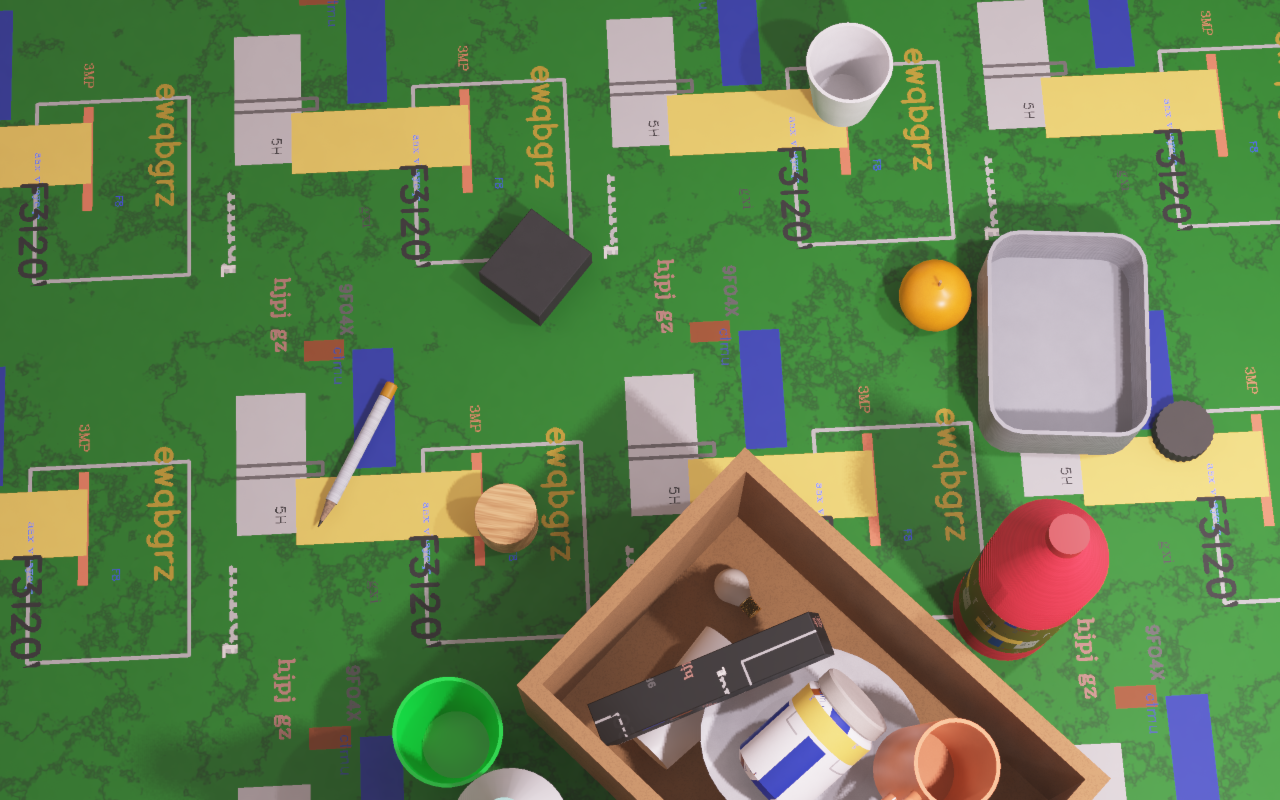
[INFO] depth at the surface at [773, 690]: 1.88 meters
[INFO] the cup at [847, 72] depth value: 2.10 meters
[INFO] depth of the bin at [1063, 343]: 2.04 meters
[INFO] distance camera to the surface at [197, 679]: 1.96 meters
